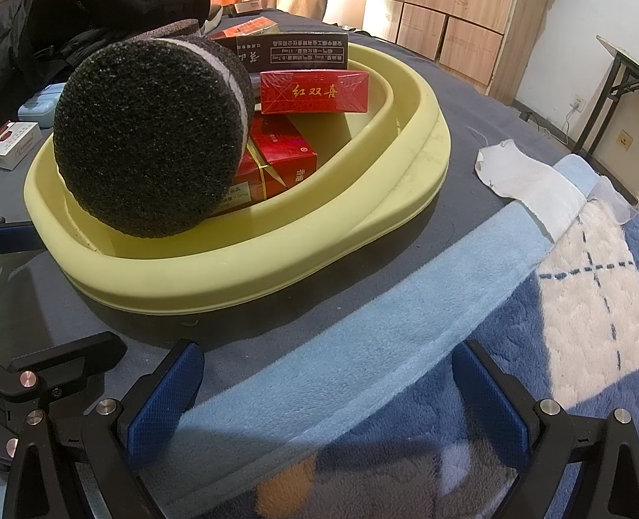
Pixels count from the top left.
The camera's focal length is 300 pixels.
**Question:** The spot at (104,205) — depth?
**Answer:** About 3.4 inches from the camera.

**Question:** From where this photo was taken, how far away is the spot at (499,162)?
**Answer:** 6.9 inches.

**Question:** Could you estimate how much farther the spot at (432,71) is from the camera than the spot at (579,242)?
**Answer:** Estimated 6.3 inches.

